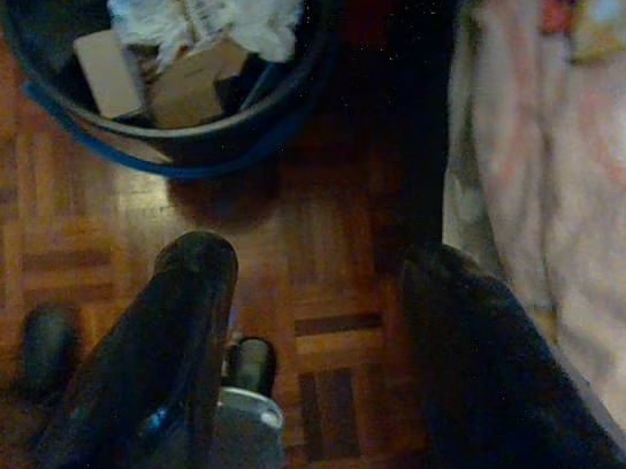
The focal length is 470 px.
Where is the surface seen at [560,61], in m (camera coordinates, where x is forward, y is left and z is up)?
(0.256, -0.136, 0.095)

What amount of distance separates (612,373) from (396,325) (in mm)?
415

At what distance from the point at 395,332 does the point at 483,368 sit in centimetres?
62.4

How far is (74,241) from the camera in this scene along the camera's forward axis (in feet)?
2.026

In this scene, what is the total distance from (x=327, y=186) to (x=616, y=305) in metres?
0.445

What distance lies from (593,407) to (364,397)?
0.634m

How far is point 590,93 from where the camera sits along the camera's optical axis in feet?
0.830

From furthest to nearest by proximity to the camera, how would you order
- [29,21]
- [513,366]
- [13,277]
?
1. [13,277]
2. [29,21]
3. [513,366]

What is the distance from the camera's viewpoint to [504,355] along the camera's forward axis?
6.3 centimetres

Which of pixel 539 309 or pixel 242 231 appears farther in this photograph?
pixel 242 231

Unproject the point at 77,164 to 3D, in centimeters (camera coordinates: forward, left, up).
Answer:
(62.2, 32.7, 9.6)

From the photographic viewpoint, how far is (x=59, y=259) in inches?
24.25

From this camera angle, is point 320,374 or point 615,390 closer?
point 615,390

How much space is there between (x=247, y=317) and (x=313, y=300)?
0.312 ft

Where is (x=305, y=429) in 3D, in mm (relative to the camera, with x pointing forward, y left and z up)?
(641, 12, -271)

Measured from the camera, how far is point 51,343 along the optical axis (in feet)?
1.714

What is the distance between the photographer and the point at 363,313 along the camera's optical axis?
0.665 metres

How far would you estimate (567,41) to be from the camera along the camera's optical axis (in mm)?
254

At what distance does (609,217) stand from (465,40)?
141 millimetres

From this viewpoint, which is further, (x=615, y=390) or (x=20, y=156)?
(x=20, y=156)

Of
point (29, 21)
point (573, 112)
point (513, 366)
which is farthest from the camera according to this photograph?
point (29, 21)

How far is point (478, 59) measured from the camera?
286mm

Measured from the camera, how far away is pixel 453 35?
1.119 ft
